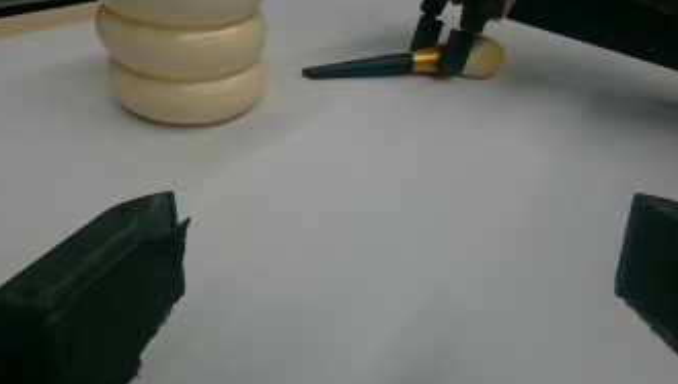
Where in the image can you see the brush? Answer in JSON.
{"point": [366, 64]}
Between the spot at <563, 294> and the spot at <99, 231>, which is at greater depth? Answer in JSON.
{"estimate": "spot at <563, 294>"}
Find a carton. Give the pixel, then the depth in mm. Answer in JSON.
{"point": null, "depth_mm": null}
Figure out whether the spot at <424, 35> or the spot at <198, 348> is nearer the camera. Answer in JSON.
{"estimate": "spot at <198, 348>"}
